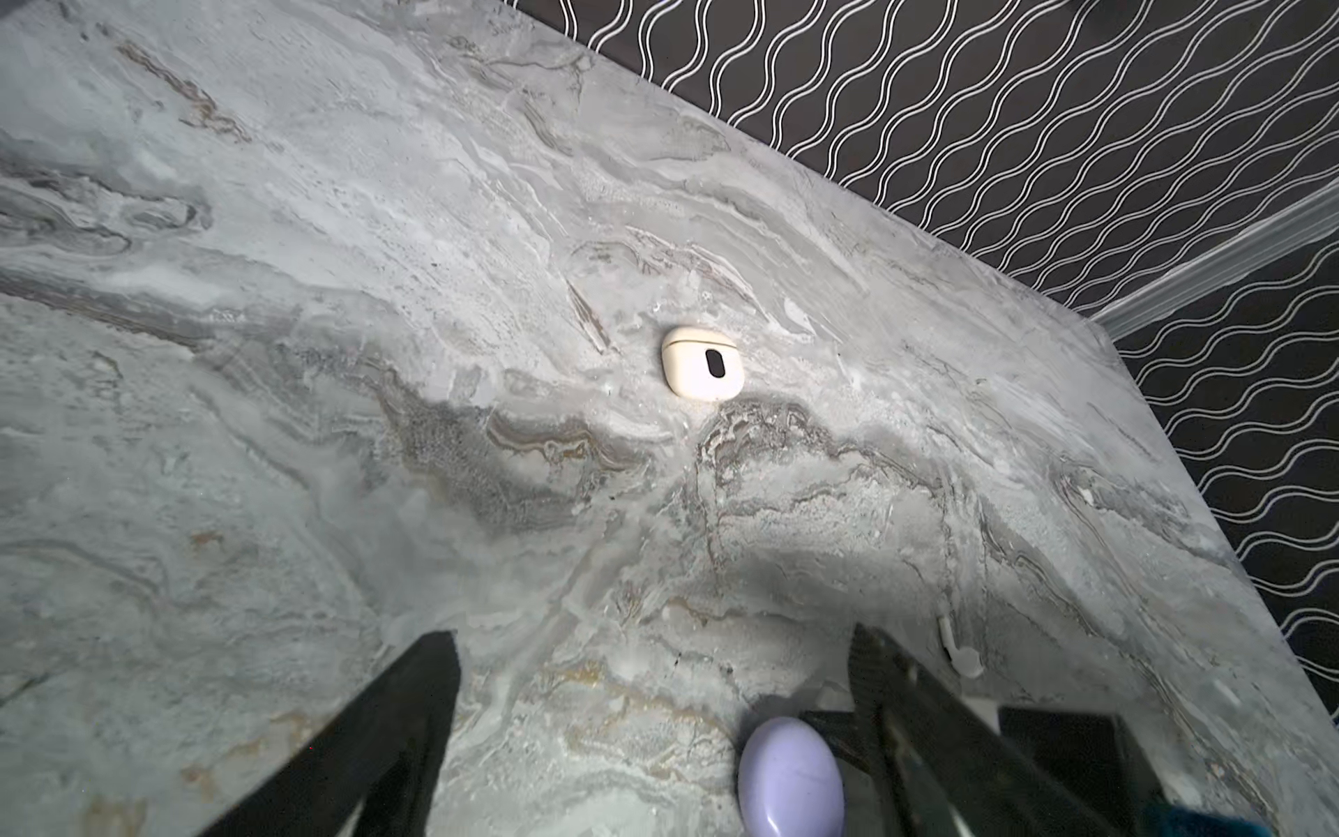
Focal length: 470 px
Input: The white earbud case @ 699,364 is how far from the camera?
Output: 28.1cm
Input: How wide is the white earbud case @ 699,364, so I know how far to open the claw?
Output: 5.0cm
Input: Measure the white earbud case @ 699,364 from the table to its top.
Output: 2.4cm
